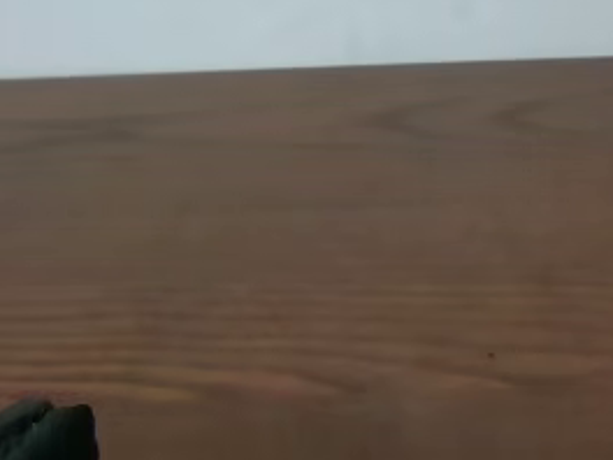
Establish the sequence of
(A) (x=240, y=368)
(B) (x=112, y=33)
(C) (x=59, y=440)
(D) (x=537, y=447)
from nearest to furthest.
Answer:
1. (C) (x=59, y=440)
2. (D) (x=537, y=447)
3. (A) (x=240, y=368)
4. (B) (x=112, y=33)

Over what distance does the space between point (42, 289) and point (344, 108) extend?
9.41 inches

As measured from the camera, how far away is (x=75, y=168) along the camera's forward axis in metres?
0.526

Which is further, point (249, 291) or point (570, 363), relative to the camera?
point (249, 291)

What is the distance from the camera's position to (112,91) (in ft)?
2.055

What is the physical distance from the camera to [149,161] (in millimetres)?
523

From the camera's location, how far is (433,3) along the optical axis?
0.577 m

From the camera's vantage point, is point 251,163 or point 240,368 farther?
point 251,163

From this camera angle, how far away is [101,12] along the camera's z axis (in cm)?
62.5

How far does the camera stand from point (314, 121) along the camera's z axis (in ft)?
1.771

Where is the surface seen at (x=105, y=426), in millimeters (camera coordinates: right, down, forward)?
(-80, 80, 336)

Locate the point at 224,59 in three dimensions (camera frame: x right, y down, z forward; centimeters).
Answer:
(-6.5, -14.0, 63.1)

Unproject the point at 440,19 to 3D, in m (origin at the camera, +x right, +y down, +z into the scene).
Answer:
(0.106, -0.167, 0.583)

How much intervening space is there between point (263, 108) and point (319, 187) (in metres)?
0.124

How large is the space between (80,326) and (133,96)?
0.882 ft

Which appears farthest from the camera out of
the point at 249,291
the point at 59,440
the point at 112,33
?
the point at 112,33

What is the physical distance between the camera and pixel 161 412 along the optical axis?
0.337m

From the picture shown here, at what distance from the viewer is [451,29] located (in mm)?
585

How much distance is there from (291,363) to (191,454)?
0.189ft

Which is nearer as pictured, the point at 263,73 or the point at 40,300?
the point at 40,300

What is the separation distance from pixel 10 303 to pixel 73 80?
0.948ft

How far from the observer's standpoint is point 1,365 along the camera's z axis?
0.377 metres

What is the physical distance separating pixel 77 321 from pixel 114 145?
186mm
